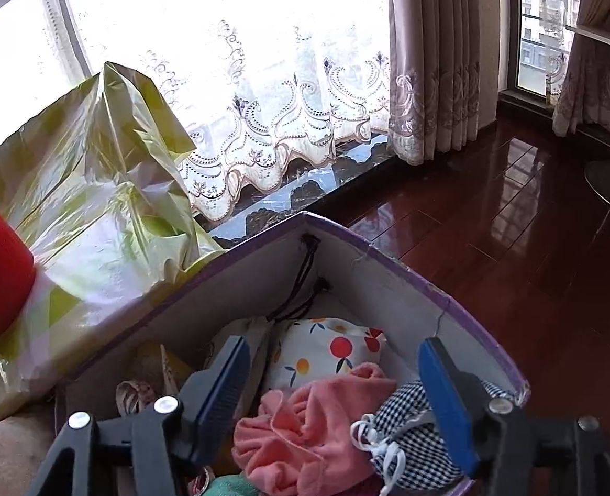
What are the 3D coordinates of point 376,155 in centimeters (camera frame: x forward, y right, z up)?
(126.7, 28.8, 38.2)

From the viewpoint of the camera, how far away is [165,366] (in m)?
0.251

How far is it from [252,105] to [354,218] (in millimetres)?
542

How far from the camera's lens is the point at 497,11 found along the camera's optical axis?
3.004 feet

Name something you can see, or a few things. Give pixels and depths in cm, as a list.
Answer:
- pink cloth (310, 441): 19.4 cm
- checked pouch (414, 436): 16.3 cm
- purple box (383, 268): 25.0 cm

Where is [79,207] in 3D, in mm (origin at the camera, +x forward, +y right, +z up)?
(387, -335, 62)

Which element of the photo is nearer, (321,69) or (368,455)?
(368,455)

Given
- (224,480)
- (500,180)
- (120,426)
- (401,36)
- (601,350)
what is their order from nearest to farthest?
(120,426) → (224,480) → (601,350) → (401,36) → (500,180)

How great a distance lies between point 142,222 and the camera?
0.292 m

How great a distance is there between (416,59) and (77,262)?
104.0cm

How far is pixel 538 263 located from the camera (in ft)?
2.766

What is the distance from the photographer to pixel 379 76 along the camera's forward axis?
108.4 cm

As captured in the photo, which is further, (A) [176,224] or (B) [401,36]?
(B) [401,36]

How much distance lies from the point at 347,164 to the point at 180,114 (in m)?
0.707

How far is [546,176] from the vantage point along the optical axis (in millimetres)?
1115

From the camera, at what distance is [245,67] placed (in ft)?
2.661

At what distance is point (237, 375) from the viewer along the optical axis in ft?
0.330

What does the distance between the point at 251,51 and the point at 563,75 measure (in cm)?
154.4
